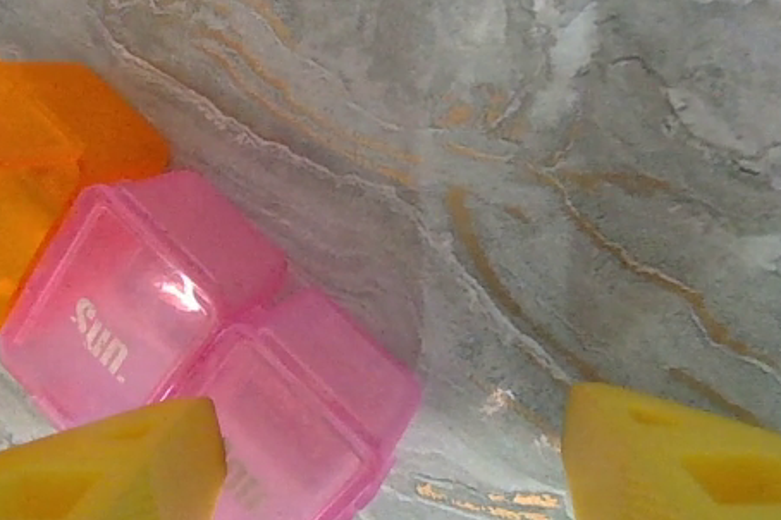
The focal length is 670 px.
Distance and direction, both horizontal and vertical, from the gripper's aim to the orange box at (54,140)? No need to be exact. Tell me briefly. 5 centimetres left and 4 centimetres up, then it's aligned.
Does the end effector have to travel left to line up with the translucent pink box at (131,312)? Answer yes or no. Yes.
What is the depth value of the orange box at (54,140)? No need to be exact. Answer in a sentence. The depth is 9 centimetres.
